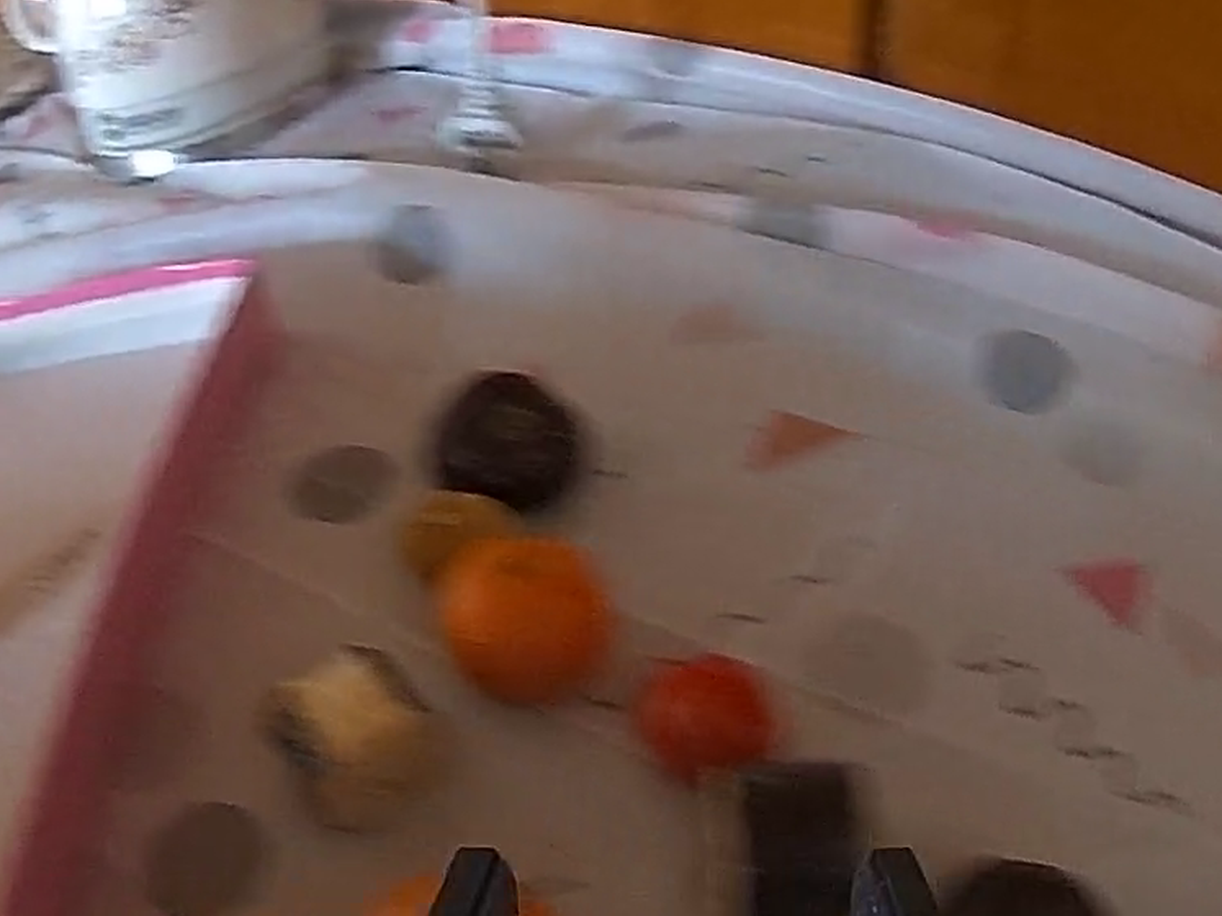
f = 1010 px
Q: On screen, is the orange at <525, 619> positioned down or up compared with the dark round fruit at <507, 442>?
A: Down.
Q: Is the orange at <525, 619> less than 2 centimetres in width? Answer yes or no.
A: No.
